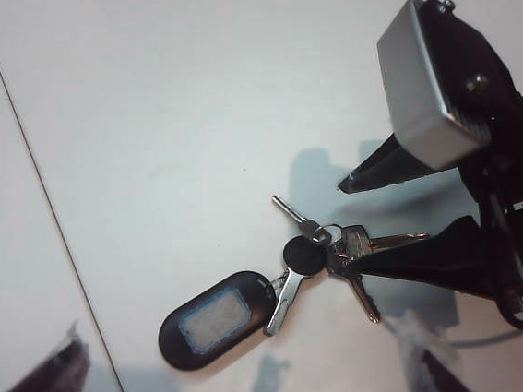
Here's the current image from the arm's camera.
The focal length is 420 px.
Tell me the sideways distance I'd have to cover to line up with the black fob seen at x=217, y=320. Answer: Left 1.1 inches
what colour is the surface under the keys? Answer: it's white.
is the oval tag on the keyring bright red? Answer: no, it's black
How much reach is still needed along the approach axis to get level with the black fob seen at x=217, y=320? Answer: 4.0 inches
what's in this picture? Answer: a bunch of keys with an oval tag lies on a pale surface, with a robot gripper reaching in from the right.
